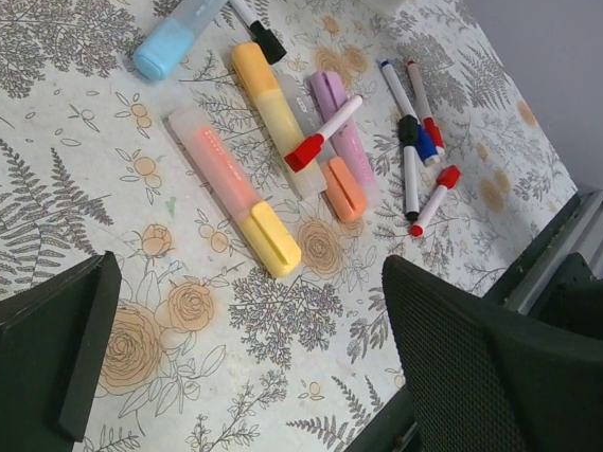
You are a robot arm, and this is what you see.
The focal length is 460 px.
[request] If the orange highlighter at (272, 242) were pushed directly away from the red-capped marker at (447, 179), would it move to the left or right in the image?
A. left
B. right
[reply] A.
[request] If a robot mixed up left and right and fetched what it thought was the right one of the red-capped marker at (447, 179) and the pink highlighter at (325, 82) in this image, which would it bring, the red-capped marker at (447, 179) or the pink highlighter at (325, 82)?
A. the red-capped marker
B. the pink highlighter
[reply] B.
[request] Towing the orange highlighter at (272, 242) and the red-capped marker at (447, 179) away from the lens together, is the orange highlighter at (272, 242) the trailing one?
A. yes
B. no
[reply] A.
